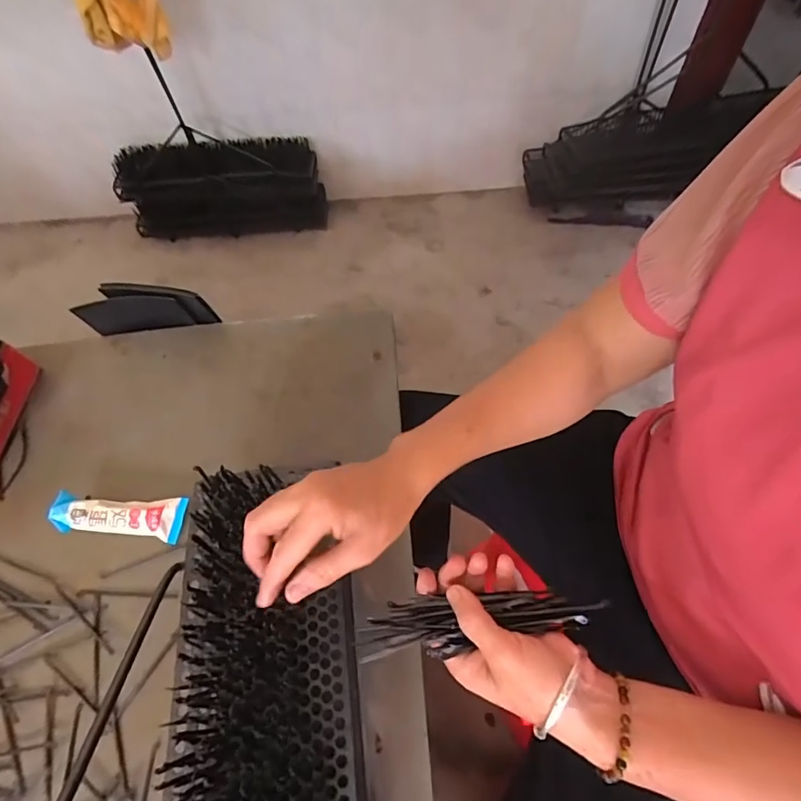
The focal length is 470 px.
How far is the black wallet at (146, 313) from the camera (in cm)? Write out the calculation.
Edges: (72, 314), (204, 299)
Actual size ≈ 18.1 cm
Size in pixels = sqrt((204 - 72)^2 + (314 - 299)^2) = 133 px
Depth = focal length * actual size / size in pixels = 470 * 18.1 / 133 = 64.0 cm
